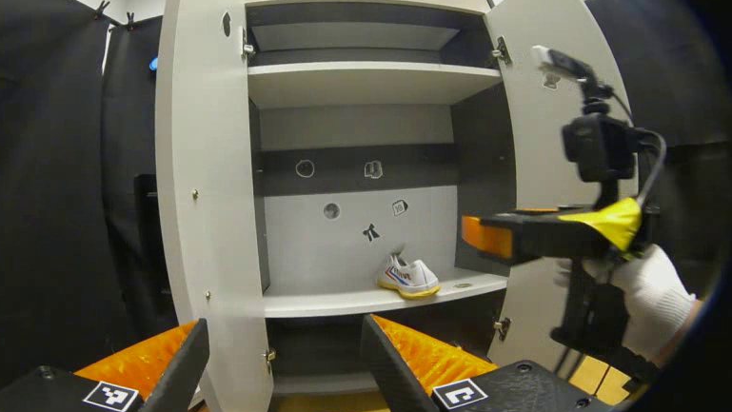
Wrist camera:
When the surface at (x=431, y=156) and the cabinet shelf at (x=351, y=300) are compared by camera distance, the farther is the surface at (x=431, y=156).
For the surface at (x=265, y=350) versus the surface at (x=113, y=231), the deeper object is the surface at (x=113, y=231).
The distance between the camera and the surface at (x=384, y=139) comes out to 73 cm.
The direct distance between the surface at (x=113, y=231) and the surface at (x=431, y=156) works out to 101 cm.
